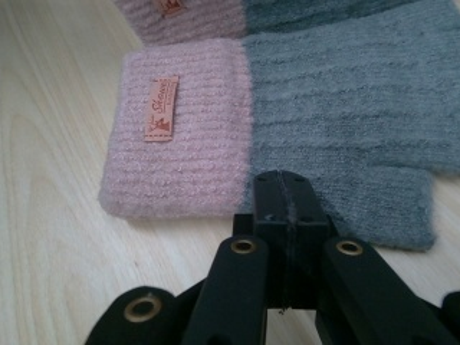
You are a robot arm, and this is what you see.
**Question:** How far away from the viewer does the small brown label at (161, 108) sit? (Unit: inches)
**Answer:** 5.1 in.

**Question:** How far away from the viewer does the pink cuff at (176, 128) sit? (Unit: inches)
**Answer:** 4.9 in.

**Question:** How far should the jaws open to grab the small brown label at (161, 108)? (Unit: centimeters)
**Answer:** 1.1 cm.

